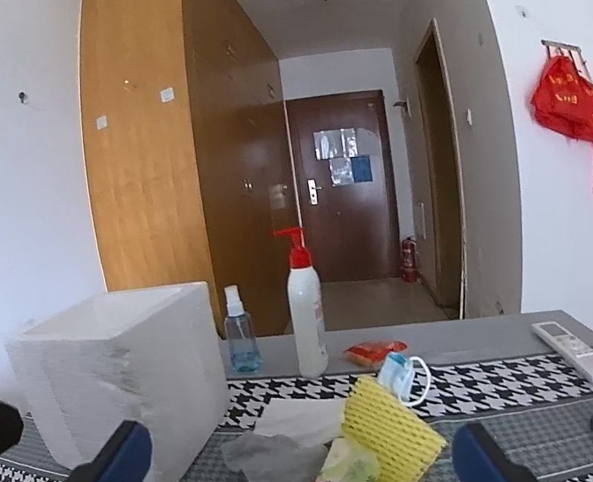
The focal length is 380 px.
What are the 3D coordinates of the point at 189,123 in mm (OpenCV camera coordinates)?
(-449, -517, 1503)

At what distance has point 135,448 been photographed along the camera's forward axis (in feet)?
0.286

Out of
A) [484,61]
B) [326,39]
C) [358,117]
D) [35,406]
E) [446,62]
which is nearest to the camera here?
[35,406]

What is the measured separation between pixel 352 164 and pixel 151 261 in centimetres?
274.3

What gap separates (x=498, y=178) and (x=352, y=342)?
4.129ft

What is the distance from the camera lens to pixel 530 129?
3.932 ft

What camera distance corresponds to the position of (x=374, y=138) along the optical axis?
3.821 m

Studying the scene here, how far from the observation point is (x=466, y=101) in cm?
171.3

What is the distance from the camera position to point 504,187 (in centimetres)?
139.1

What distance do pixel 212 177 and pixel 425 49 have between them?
177.6 cm

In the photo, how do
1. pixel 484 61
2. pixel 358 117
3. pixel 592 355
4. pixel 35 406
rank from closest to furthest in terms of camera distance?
pixel 35 406, pixel 592 355, pixel 484 61, pixel 358 117

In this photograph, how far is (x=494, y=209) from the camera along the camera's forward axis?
5.063 ft

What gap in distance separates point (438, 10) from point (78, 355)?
2362 millimetres

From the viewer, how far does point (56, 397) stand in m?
0.282

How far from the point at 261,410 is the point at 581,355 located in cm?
42.9

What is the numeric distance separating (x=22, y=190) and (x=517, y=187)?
191.4 cm

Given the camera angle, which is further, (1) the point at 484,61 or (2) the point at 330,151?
(2) the point at 330,151

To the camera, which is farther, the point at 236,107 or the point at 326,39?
the point at 326,39

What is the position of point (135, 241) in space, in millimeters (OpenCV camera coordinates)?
(-737, -24, 1615)

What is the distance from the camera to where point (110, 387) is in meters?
0.264

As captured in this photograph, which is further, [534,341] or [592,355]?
[534,341]

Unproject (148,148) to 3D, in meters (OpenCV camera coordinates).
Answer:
(-0.647, -0.435, 1.542)

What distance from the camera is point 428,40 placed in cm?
213.7
